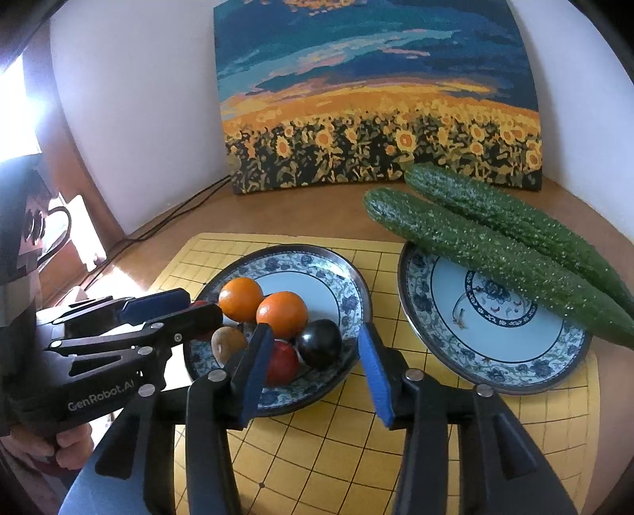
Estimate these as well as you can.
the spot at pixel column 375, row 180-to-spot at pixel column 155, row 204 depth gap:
0.110 meters
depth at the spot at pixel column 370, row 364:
0.091 meters
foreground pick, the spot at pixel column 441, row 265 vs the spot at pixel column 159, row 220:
the spot at pixel column 441, row 265
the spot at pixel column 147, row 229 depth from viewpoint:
0.400 meters
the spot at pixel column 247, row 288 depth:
0.171 meters
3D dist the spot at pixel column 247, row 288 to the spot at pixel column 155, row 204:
0.410 meters
